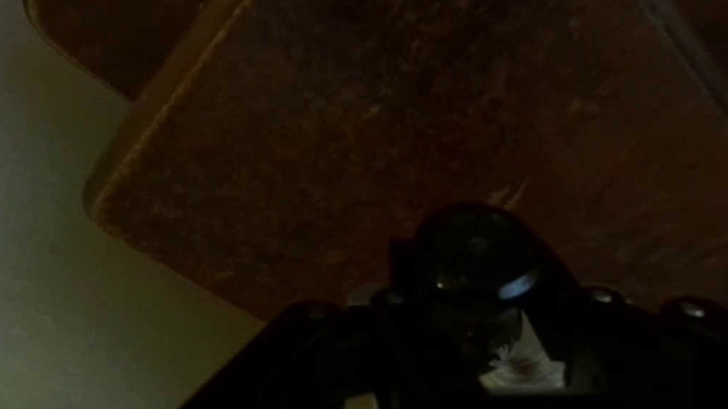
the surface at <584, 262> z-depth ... 25 centimeters
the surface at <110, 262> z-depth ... 41 centimeters
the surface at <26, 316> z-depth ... 36 centimeters
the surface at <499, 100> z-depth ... 20 centimeters
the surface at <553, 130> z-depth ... 21 centimeters
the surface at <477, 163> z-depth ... 22 centimeters
